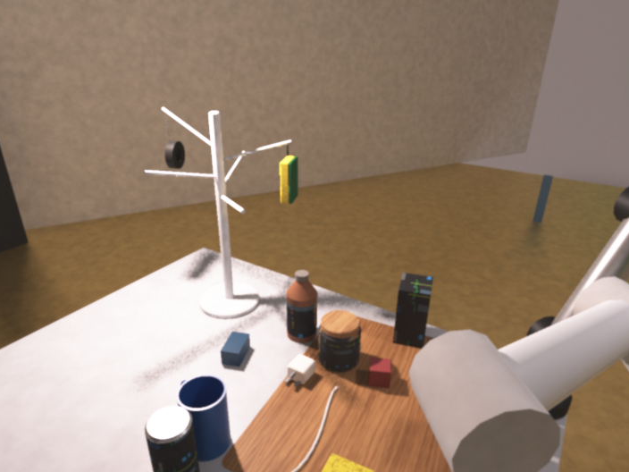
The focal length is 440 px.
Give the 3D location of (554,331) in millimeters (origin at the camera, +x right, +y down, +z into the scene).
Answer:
(239, 95, 438)

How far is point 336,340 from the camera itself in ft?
2.845

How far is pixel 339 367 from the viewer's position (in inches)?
35.11

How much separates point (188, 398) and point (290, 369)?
0.214m

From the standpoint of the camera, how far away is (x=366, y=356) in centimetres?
94.9

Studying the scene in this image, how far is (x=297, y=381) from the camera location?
0.866 meters

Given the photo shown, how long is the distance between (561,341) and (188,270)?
1.057 m

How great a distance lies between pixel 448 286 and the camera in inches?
102.49

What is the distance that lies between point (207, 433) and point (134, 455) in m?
0.143

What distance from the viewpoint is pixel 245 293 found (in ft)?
3.764

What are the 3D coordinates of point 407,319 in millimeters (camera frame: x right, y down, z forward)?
(203, 182, 954)

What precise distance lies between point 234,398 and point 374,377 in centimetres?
27.3

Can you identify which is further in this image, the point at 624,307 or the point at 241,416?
the point at 241,416

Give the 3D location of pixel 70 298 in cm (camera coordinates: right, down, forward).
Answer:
(-136.4, 34.8, 244.0)

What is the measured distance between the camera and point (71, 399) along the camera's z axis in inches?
32.57

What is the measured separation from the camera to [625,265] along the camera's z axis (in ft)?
2.294

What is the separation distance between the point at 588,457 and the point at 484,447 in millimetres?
1636

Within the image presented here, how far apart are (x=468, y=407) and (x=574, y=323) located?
0.752 feet

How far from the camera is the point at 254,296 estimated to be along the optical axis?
113.6 cm
